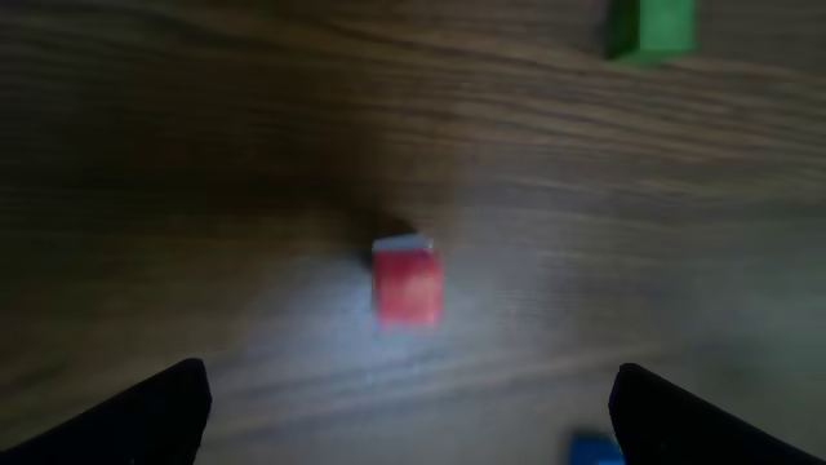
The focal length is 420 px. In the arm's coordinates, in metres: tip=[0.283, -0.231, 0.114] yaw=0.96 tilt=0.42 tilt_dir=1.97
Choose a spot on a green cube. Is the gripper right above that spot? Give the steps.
Green cube: pixel (649, 23)
Going straight down, the gripper lands at: (372, 299)
Error right in the picture ≈ 0.134 m
Error up in the picture ≈ 0.124 m
Picture right, in the arm's axes = (cos(yaw), sin(yaw)) = (cos(0.96), sin(0.96)) = (0.574, 0.819)
Picture up, in the arm's axes = (-sin(yaw), cos(yaw)) = (-0.819, 0.574)
Move = error right × picture right + error up × picture up = 0.134 × (0.574, 0.819) + 0.124 × (-0.819, 0.574) = (-0.025, 0.181) m
New position = tip + move = (0.283, -0.231) + (-0.025, 0.181) = (0.258, -0.050) m
Length of the move = √((-0.025)² + 0.181²) = 0.183 m
Lined up (within 0.02 m)? 0.183 ≥ 0.02, so no
